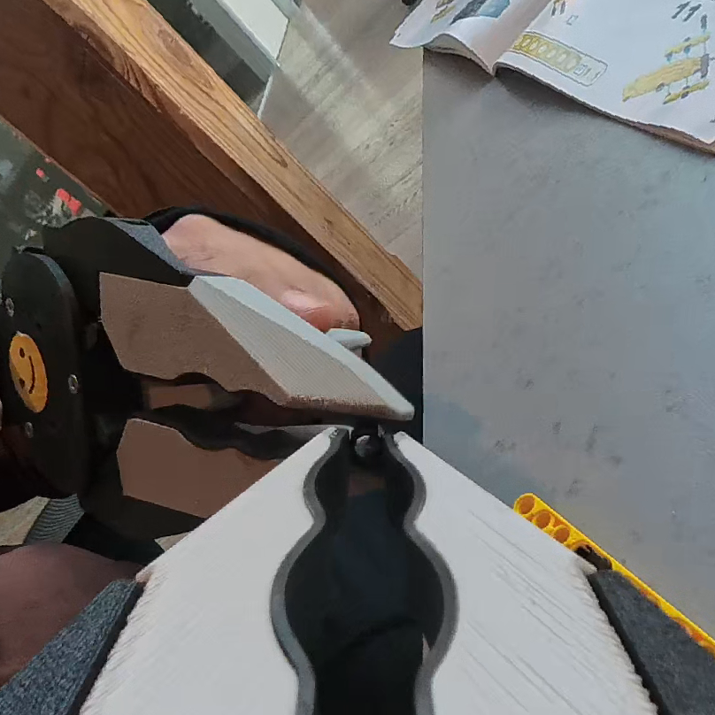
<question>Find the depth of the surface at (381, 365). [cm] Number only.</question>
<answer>33.7</answer>
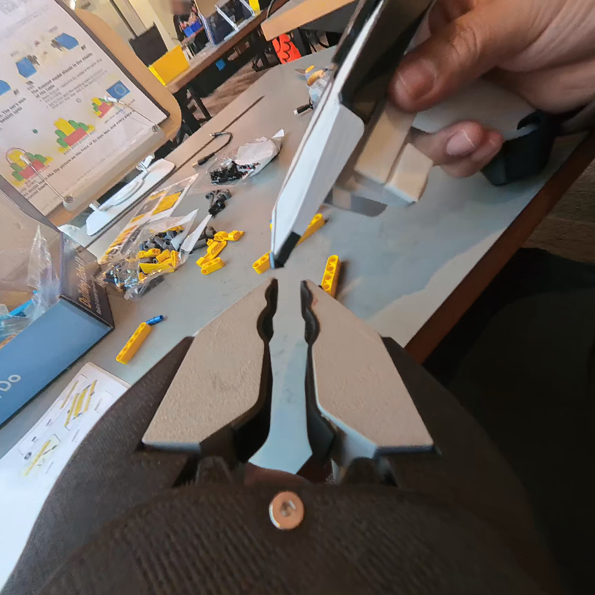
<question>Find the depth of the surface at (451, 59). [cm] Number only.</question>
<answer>11.7</answer>
